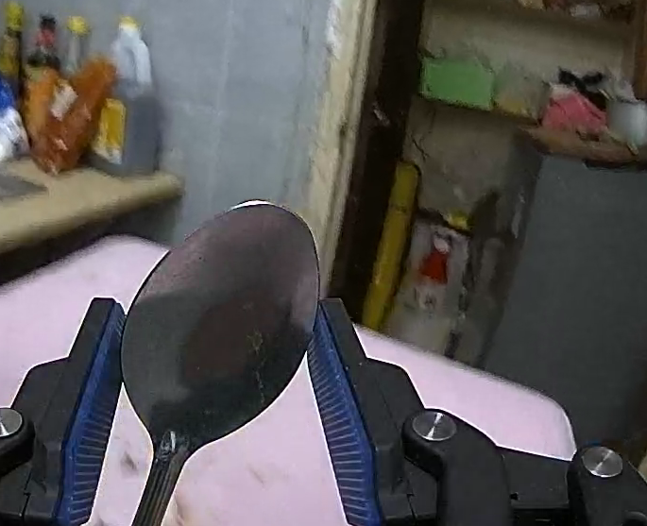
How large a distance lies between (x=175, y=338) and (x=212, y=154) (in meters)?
0.848

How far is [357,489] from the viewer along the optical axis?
0.272ft

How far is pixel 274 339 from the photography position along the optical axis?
0.116 metres

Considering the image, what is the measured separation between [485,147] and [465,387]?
5.585 feet

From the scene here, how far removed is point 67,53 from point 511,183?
42.40 inches

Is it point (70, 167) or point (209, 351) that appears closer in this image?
point (209, 351)

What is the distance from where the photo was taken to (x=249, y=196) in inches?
36.55

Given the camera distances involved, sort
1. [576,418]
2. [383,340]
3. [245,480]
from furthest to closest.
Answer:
[576,418] → [383,340] → [245,480]

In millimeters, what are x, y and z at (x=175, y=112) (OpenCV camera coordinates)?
(-243, -247, 916)

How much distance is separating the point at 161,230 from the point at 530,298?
771 millimetres

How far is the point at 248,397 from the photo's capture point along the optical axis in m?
0.111

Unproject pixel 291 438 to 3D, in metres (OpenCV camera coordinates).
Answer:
(-0.018, 0.117, 0.376)

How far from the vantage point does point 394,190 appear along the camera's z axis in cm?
185.3

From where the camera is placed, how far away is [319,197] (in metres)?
0.903

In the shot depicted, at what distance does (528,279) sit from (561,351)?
0.191 meters

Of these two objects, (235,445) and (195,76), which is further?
(195,76)

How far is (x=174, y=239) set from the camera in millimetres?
981

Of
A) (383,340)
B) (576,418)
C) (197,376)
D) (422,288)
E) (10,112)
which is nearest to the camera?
(197,376)

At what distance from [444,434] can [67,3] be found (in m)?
1.078

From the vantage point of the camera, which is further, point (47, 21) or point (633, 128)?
point (633, 128)

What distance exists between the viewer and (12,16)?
0.892m

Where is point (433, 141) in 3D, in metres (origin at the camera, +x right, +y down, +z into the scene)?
(0.409, -0.430, 2.076)

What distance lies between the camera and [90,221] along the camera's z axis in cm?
72.6
